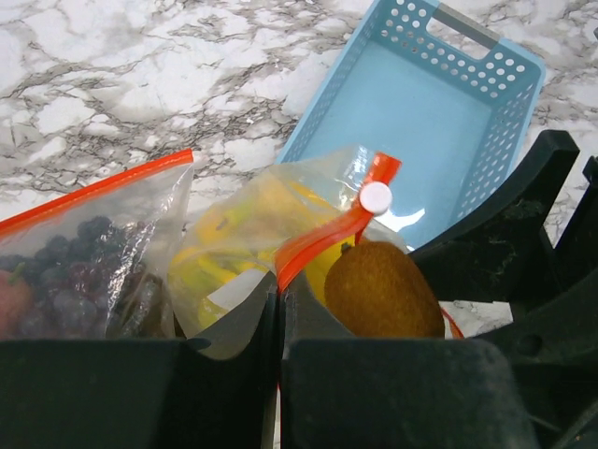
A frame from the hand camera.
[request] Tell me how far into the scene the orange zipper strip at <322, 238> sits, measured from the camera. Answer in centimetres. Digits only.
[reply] 15.9
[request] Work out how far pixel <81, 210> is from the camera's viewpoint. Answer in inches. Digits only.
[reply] 11.1
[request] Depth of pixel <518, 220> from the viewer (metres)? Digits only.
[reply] 0.170
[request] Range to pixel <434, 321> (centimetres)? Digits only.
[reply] 16.3
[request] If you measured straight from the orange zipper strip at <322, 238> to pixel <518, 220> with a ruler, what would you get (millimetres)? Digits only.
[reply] 93
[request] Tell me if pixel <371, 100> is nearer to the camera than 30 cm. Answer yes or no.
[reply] no
